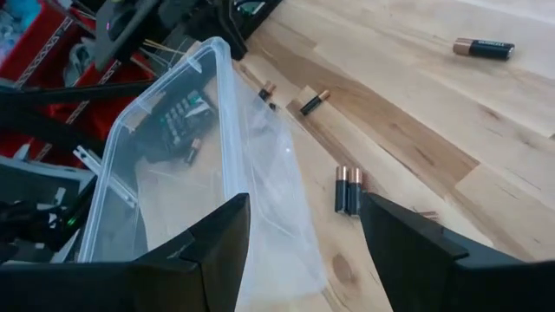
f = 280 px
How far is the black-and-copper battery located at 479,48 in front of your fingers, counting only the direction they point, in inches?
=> 7.3 in
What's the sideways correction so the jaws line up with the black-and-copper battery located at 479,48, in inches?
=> Right 6.8 in
